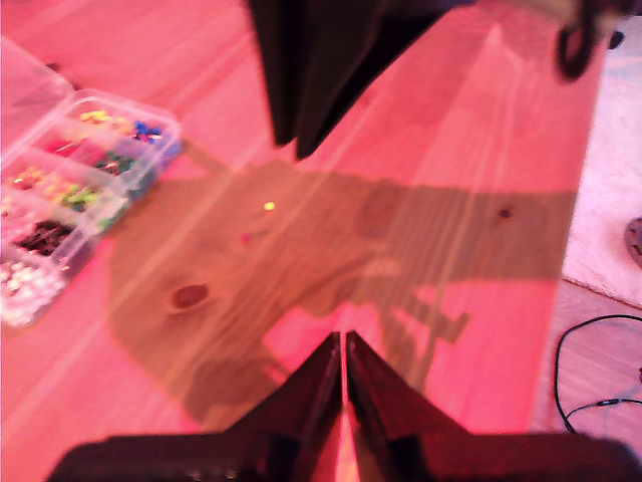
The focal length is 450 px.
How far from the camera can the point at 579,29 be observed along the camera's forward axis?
0.383 feet

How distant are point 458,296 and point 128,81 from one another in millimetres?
238

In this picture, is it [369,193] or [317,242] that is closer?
[317,242]

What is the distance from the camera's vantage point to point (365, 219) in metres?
0.23

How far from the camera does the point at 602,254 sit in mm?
1140

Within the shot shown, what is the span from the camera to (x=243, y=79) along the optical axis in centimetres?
29.7

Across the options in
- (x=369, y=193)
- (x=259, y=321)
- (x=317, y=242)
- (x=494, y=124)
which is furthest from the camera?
(x=494, y=124)

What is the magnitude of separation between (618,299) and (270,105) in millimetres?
1157

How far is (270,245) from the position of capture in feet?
0.73

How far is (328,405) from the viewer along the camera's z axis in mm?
99

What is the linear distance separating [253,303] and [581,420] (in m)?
0.95

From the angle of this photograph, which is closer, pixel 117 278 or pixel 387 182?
pixel 117 278

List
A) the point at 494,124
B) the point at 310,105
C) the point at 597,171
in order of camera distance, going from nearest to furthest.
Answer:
the point at 310,105
the point at 494,124
the point at 597,171

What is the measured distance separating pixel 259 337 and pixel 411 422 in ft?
0.39

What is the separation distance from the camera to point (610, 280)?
1096mm

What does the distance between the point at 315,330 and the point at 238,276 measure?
45 millimetres

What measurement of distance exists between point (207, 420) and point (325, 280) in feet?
0.25

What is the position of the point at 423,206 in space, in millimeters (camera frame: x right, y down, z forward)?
(51, -21, 243)

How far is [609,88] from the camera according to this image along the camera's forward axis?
1.58 metres

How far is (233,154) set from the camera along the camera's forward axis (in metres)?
0.26

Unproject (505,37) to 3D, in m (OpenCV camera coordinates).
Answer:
(0.136, -0.160, 0.350)

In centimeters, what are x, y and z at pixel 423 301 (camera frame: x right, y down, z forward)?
(4.4, 2.5, 20.8)

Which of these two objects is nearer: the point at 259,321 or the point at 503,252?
the point at 259,321
